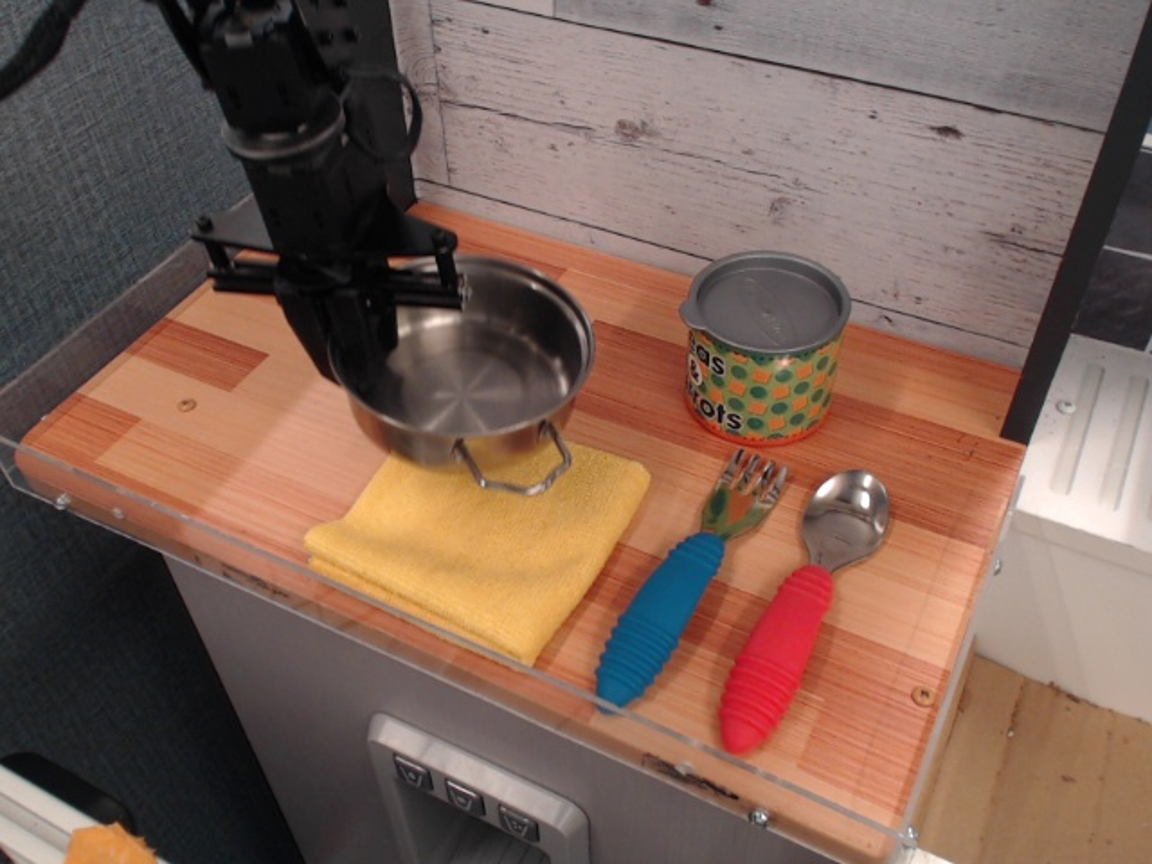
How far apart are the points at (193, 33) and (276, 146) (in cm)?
4.2
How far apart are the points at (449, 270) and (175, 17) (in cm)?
11.9
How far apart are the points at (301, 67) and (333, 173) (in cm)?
3.9
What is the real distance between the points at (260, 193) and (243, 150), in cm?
2.3
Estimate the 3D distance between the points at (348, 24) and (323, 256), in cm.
7.9
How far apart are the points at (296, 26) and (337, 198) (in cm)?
5.9
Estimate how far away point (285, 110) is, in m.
0.35
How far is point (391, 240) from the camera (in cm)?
38.8
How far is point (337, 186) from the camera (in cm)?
37.7
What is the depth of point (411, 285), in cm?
39.8
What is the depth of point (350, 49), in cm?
36.9
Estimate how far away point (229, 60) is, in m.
0.34
